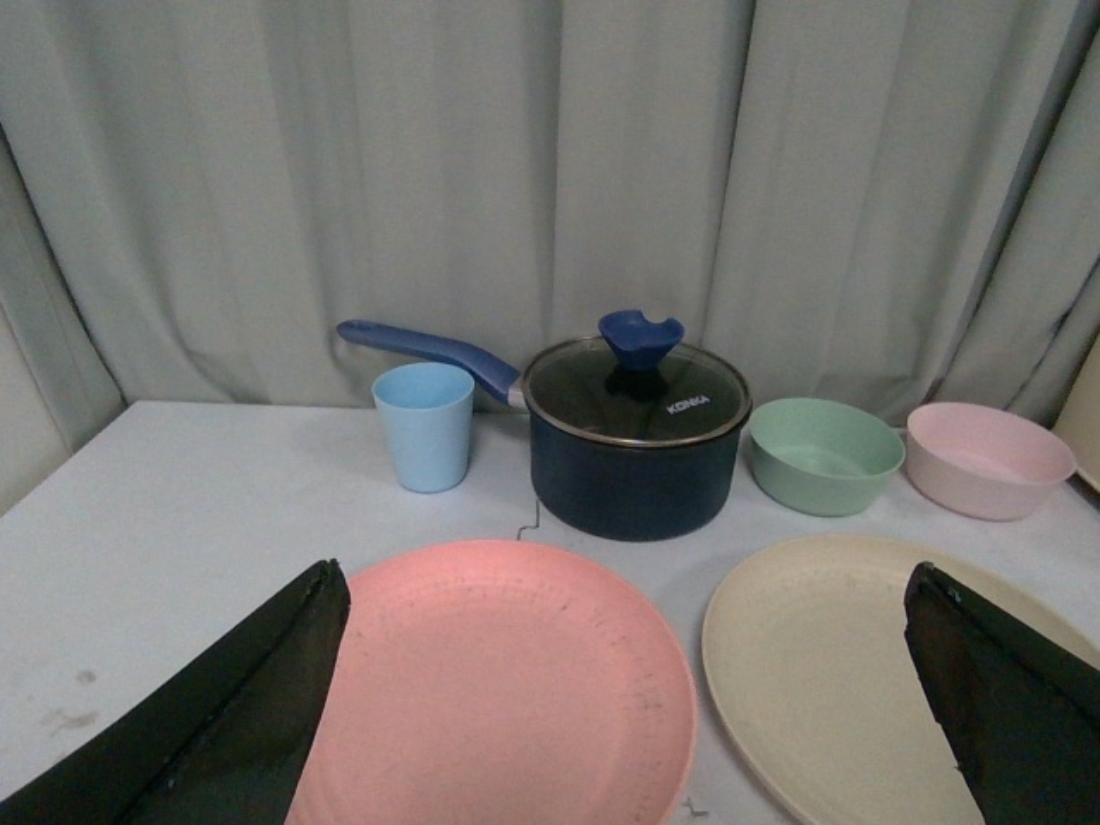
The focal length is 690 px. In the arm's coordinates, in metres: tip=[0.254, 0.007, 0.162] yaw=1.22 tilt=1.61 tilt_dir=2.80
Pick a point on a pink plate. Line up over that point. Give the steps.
Pink plate: pixel (501, 690)
Where the gripper would land: below the image
Offset right in the image: about -0.028 m
Offset up in the image: about 0.196 m
Image right, in the arm's axes = (cos(yaw), sin(yaw)) = (cos(1.22), sin(1.22)) = (0.344, 0.939)
Image up, in the arm's axes = (-sin(yaw), cos(yaw)) = (-0.939, 0.344)
Move = offset right * image right + offset up * image up = -0.028 * (0.344, 0.939) + 0.196 * (-0.939, 0.344) = (-0.194, 0.041) m
Target = tip + move = (0.254, 0.007) + (-0.194, 0.041) = (0.060, 0.048) m
Distance to move = sqrt((-0.194)^2 + 0.041^2) = 0.198 m
Lined up before the move (within 0.02 m)? 0.198 >= 0.02, so no
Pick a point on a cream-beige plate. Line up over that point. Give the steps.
Cream-beige plate: pixel (825, 672)
Where the gripper would land: below the image
Offset right in the image: about 0.159 m
Offset up in the image: about 0.203 m
Image right, in the arm's axes = (cos(yaw), sin(yaw)) = (cos(1.22), sin(1.22)) = (0.344, 0.939)
Image up, in the arm's axes = (-sin(yaw), cos(yaw)) = (-0.939, 0.344)
Move = offset right * image right + offset up * image up = 0.159 * (0.344, 0.939) + 0.203 * (-0.939, 0.344) = (-0.136, 0.219) m
Target = tip + move = (0.254, 0.007) + (-0.136, 0.219) = (0.118, 0.226) m
Distance to move = sqrt((-0.136)^2 + 0.219^2) = 0.258 m
Lined up before the move (within 0.02 m)? 0.258 >= 0.02, so no
